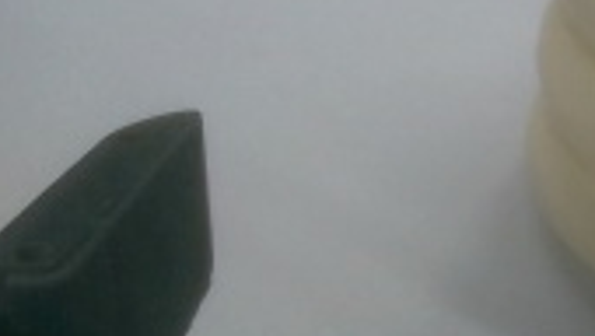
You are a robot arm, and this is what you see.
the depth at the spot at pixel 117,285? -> Looks like 8cm.
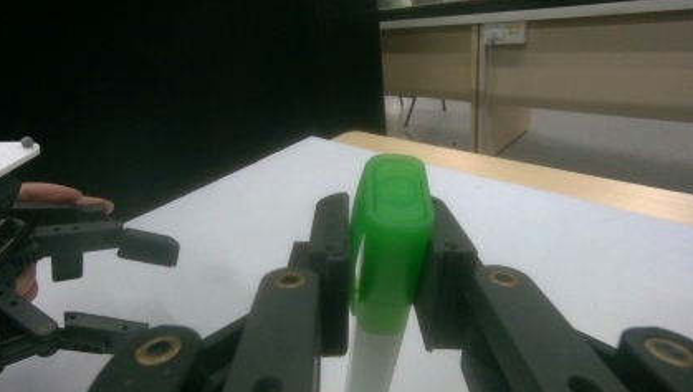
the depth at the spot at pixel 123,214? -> Looks like 95cm.
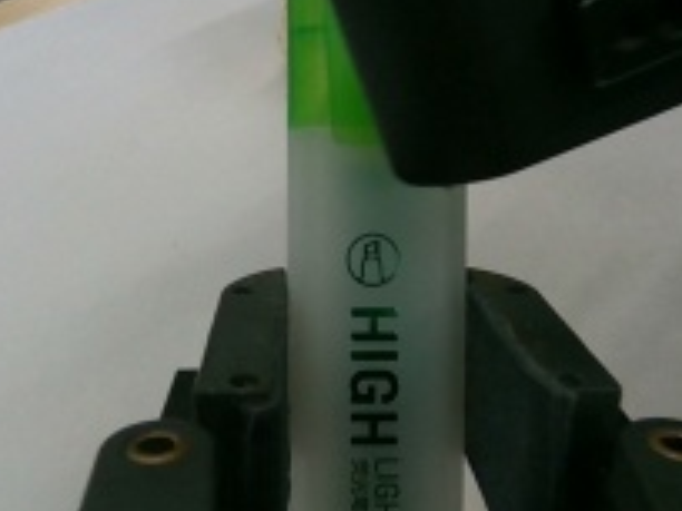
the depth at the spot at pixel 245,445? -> Looks like 7cm.
